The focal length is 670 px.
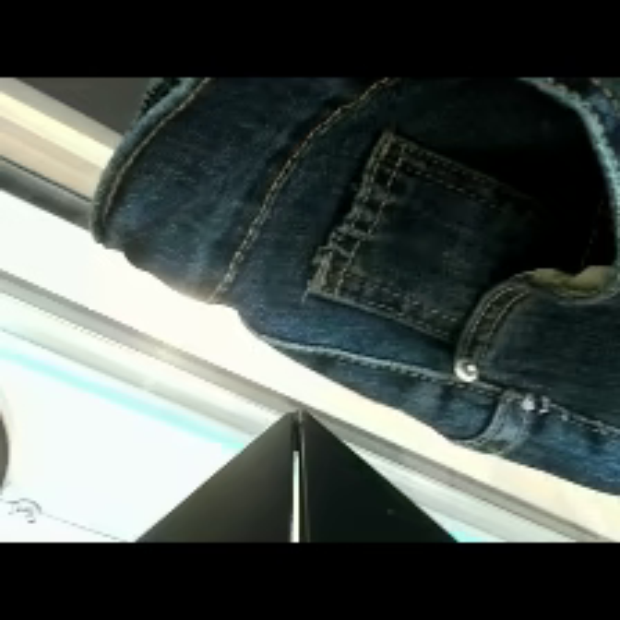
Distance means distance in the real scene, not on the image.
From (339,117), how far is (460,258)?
5.0 centimetres

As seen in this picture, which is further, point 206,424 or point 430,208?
point 206,424

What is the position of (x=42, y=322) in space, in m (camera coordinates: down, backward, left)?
(0.000, -0.221, 0.082)

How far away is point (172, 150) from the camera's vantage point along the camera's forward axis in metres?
0.139

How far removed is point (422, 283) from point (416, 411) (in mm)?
35

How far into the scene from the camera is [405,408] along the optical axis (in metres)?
0.181

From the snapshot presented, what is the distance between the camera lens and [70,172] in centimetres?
20.1

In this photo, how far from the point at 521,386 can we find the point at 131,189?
0.113 meters

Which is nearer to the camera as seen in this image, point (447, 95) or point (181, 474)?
point (447, 95)

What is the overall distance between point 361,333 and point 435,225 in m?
0.033

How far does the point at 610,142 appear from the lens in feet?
0.431

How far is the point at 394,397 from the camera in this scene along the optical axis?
179 mm

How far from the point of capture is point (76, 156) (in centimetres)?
19.9

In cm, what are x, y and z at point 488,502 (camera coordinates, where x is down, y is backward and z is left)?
(7.1, -26.2, -7.9)

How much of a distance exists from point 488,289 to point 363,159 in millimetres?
50

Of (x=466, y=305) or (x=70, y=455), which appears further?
(x=70, y=455)

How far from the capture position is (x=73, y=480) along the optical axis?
25.0 cm

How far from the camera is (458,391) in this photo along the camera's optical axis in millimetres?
180

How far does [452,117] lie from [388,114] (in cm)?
1.5

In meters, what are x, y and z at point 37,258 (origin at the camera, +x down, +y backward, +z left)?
(-0.020, -0.212, 0.080)

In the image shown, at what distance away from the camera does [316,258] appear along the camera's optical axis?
0.536 ft
